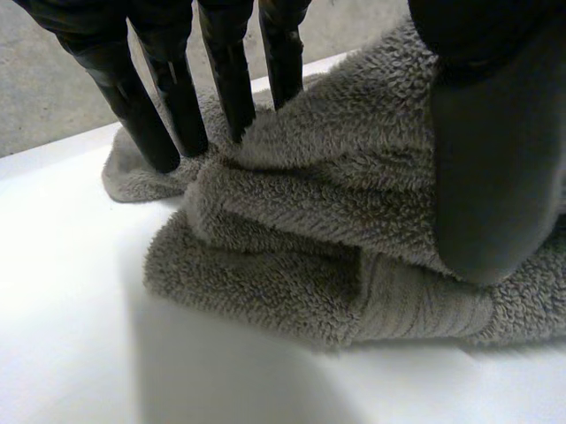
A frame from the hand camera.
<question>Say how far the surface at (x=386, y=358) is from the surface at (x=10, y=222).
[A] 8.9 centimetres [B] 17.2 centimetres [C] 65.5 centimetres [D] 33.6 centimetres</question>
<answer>[D] 33.6 centimetres</answer>
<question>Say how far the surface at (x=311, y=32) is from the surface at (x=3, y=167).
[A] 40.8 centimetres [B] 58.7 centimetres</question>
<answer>[B] 58.7 centimetres</answer>
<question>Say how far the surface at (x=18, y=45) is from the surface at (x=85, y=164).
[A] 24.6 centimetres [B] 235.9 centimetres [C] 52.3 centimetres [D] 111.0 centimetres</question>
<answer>[A] 24.6 centimetres</answer>
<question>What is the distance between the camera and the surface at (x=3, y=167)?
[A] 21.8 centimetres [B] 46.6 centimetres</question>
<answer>[B] 46.6 centimetres</answer>
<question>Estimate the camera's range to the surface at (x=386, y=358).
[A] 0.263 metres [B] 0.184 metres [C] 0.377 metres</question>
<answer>[B] 0.184 metres</answer>
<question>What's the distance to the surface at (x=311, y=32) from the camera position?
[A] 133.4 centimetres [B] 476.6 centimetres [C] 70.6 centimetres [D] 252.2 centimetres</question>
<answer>[C] 70.6 centimetres</answer>
